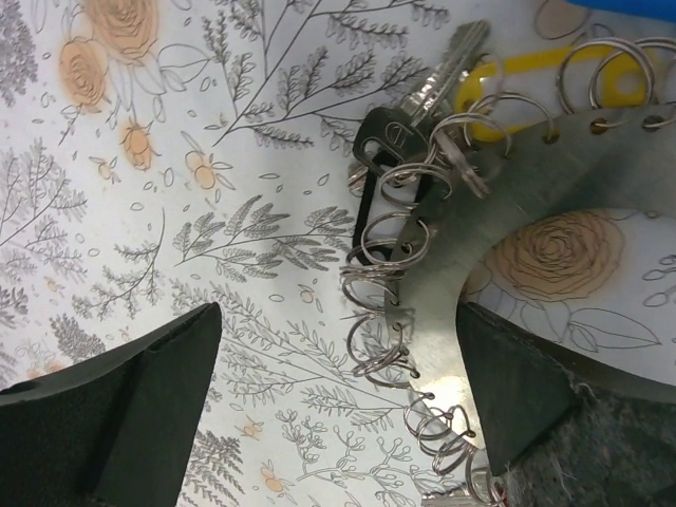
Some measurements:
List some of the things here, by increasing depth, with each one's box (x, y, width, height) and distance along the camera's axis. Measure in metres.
- yellow key tag: [454, 46, 191, 96], 0.104 m
- metal key ring holder: [588, 37, 88, 93], 0.108 m
- metal key ring holder: [425, 112, 87, 51], 0.118 m
- metal key ring holder: [463, 91, 95, 55], 0.119 m
- metal key: [353, 20, 137, 155], 0.130 m
- metal key ring holder: [379, 163, 74, 47], 0.130 m
- metal key ring holder: [361, 211, 70, 57], 0.147 m
- metal key ring holder: [340, 238, 57, 36], 0.154 m
- metal key ring holder: [341, 275, 58, 38], 0.167 m
- metal key ring holder: [346, 314, 65, 62], 0.173 m
- metal key ring holder: [411, 408, 62, 51], 0.180 m
- metal key ring holder: [432, 430, 39, 46], 0.183 m
- metal key ring holder: [403, 392, 50, 50], 0.186 m

